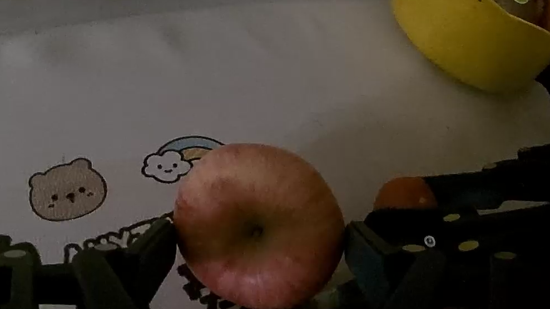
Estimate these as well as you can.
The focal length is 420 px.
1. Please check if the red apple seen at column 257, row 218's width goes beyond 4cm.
yes
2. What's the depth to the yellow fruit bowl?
29.9cm
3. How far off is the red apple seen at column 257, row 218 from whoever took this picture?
14.4cm
